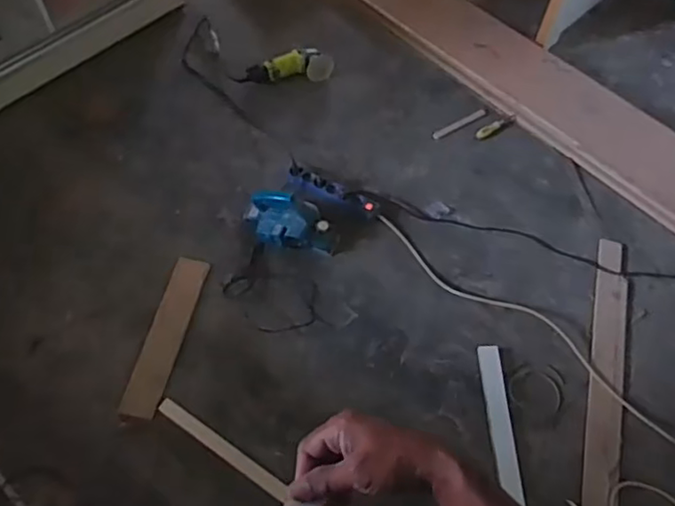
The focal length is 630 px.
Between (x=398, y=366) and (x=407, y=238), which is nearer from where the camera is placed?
(x=398, y=366)

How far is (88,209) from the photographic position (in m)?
1.869

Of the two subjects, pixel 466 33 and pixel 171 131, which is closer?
pixel 171 131

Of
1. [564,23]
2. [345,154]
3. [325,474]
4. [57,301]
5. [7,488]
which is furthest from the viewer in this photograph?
[564,23]

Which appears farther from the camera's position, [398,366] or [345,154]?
[345,154]

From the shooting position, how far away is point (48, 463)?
1.495 meters

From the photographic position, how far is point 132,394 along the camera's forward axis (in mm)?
1568

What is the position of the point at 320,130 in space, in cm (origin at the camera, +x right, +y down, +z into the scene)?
(-5.6, -39.2, 201.6)

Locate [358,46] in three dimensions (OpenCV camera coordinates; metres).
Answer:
(0.073, -0.727, 2.233)

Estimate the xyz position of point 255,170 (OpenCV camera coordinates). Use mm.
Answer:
(-249, -247, 1901)

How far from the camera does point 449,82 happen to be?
2.161 meters

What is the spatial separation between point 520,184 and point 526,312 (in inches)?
16.81

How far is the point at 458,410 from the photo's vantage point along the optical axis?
1.557 metres

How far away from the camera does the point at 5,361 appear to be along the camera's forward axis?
162.0 cm

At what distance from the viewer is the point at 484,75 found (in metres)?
2.184

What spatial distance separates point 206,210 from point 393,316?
627 mm

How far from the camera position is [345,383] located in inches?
63.93

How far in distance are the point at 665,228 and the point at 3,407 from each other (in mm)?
1955

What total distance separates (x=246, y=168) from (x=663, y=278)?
1264 millimetres

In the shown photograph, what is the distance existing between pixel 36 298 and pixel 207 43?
3.393 ft

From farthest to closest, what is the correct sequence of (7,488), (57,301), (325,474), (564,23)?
(564,23)
(57,301)
(7,488)
(325,474)

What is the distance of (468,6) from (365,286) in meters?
1.221

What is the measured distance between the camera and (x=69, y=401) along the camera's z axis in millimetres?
1560
